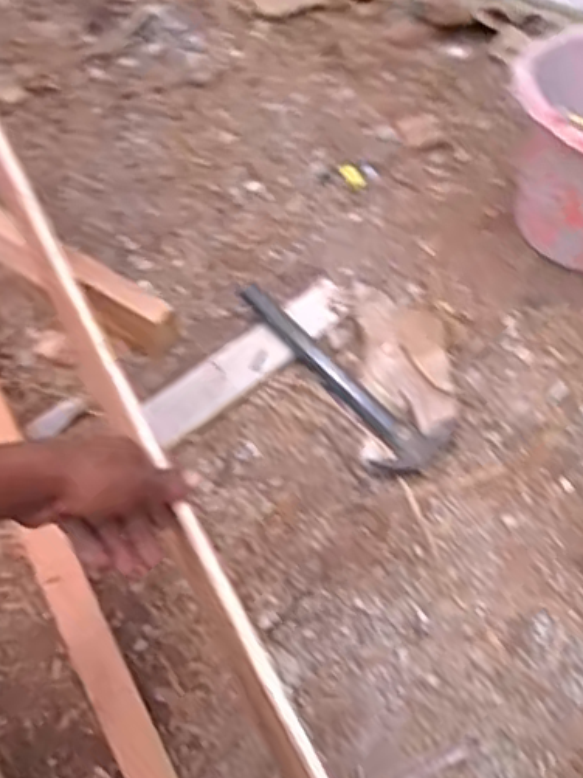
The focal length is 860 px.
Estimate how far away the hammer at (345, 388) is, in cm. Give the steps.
Edges: (239, 294), (447, 444)
Real size across the line of sight ≈ 27.8 cm
Apparent size = √((447 − 239)² + (444 − 294)²) = 256 px
Depth = focal length × real size / apparent size = 860 × 27.8 / 256 = 93.4 cm
